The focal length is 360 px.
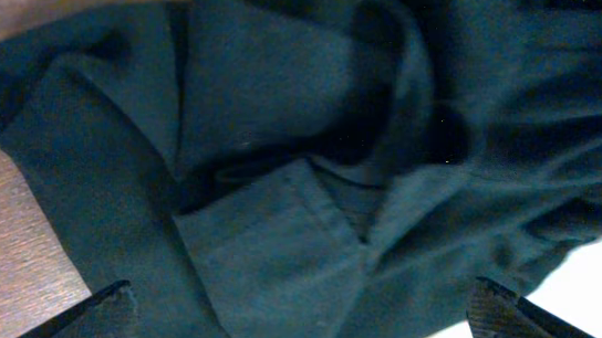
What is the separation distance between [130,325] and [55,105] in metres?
0.099

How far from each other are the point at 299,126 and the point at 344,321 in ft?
0.345

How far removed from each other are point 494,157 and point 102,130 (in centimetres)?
17.6

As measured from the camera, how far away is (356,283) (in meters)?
0.175

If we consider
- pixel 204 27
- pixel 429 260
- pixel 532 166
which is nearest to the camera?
pixel 204 27

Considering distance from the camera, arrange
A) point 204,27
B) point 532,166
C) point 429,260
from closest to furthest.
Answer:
point 204,27, point 532,166, point 429,260

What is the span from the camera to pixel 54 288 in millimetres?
166

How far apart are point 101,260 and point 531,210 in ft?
0.682

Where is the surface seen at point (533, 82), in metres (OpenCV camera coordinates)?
(0.108, -0.040, 0.164)

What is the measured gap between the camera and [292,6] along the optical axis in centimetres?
15.3

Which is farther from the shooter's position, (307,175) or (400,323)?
(400,323)

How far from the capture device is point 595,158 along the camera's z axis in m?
0.166

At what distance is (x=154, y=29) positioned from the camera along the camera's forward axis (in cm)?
14.2

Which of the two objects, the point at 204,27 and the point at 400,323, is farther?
the point at 400,323

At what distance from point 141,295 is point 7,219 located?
66 mm

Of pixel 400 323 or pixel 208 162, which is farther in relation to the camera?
pixel 400 323

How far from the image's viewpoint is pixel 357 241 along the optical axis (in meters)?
0.163

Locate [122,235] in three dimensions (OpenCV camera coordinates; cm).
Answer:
(-7.9, 3.0, 15.9)

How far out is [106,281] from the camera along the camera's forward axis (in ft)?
0.527

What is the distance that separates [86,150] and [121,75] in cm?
3.8

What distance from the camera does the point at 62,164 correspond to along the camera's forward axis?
148 millimetres

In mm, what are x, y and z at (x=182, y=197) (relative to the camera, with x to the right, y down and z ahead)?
(-53, 13, 162)

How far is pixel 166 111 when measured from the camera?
0.150 m
